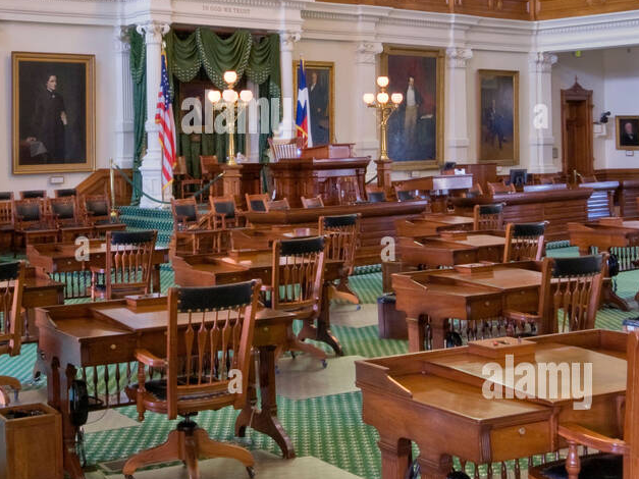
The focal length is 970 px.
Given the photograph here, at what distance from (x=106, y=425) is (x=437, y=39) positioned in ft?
56.5

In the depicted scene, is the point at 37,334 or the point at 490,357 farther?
the point at 37,334

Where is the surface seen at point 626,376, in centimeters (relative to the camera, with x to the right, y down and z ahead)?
(114, 50, 378)

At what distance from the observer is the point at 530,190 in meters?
17.1

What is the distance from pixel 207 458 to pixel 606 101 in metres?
22.9

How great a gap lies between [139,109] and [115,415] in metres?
11.1

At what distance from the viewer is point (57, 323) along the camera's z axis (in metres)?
5.23

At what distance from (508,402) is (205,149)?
15.9 meters

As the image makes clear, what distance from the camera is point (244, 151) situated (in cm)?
1932

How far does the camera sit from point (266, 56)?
18.6 metres

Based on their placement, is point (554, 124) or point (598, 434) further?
point (554, 124)

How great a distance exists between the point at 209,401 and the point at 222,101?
12174mm

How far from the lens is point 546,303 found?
651 cm

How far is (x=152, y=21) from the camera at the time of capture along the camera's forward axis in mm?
16476

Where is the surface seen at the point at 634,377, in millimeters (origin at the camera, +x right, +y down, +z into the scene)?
(1032, 449, 3348)

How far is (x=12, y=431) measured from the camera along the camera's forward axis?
5032mm

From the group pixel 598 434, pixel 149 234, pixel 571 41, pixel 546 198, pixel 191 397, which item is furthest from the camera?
pixel 571 41

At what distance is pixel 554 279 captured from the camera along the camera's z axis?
21.0 ft

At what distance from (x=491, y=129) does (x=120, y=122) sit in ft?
33.0

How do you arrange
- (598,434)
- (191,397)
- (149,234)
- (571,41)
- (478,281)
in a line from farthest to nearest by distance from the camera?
(571,41) → (149,234) → (478,281) → (191,397) → (598,434)

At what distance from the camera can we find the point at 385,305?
888 cm

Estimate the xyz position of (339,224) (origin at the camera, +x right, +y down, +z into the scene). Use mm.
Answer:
(187, -147, 9293)

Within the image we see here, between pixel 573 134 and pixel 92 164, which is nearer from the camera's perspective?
pixel 92 164
